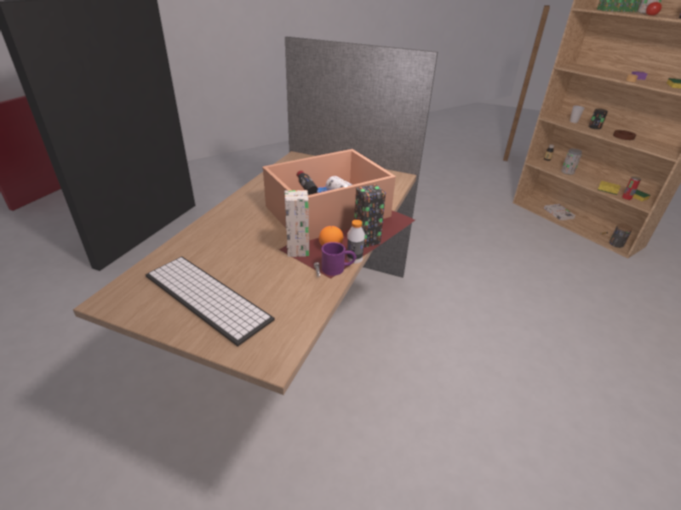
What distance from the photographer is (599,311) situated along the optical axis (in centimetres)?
215.9

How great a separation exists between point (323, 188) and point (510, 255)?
1417 mm

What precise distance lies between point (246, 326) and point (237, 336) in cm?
3.9

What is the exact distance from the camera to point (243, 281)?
1297 mm

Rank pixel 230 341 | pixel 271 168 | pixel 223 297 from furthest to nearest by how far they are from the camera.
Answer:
pixel 271 168, pixel 223 297, pixel 230 341

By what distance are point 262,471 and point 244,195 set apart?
1.042 meters

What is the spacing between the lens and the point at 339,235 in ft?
4.643

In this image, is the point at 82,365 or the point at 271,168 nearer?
the point at 271,168

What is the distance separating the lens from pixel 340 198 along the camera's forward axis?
1473mm

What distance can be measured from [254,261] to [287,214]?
0.200 meters

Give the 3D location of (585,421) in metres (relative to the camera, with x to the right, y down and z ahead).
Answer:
(0.947, 0.644, 1.635)

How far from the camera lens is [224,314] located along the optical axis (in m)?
1.158

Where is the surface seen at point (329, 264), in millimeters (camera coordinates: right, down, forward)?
(-36, 30, 1313)

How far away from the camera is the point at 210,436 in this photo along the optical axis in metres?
1.533

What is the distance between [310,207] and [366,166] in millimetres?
386

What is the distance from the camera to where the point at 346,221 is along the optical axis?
60.78 inches

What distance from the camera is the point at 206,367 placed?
1.786 m

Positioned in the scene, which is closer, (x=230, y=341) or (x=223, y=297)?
(x=230, y=341)

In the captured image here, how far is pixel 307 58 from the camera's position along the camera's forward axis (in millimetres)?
1883

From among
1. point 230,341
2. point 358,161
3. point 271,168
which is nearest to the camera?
point 230,341

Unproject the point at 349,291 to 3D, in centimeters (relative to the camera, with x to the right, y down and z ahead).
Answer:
(4.7, 19.1, 222.6)

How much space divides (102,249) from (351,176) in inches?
56.62

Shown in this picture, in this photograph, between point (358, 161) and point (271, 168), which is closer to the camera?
point (271, 168)
